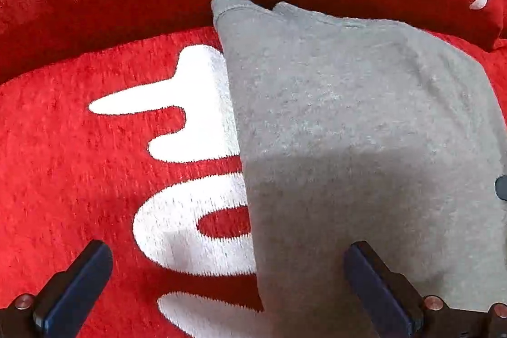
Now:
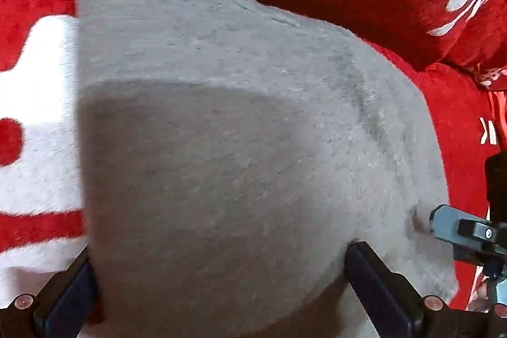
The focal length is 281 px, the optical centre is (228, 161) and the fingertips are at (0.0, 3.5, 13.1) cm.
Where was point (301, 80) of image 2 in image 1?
[370, 64]
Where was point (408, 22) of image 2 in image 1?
[447, 3]
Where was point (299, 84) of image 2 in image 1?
[368, 67]
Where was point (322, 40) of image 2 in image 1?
[383, 33]
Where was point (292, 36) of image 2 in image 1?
[361, 35]
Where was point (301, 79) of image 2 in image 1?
[370, 63]
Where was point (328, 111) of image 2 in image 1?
[390, 84]
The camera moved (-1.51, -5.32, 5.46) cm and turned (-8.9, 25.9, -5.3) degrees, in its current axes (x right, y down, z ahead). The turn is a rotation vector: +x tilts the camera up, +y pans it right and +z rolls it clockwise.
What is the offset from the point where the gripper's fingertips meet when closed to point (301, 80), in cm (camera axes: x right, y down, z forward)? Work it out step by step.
Same point in image 1: (370, 64)
Lens distortion: too large to triangulate
Estimated depth ~ 11.8 cm
Right of the camera ~ 3.2 cm
Down from the camera ~ -3.6 cm
From the fingertips = (right, down, depth) - fingertips = (3.2, -3.6, 11.8) - (0.0, 3.5, 13.1) = (3.2, -7.1, -1.3) cm
Between the fingers? no
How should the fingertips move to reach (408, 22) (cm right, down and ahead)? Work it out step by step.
Same point in image 1: (447, 3)
Lens distortion: too large to triangulate
Estimated depth ~ 18.6 cm
Right of the camera ~ 15.7 cm
Down from the camera ~ -12.1 cm
From the fingertips = (right, down, depth) - fingertips = (15.7, -12.1, 18.6) - (0.0, 3.5, 13.1) = (15.7, -15.6, 5.5) cm
Between the fingers? no
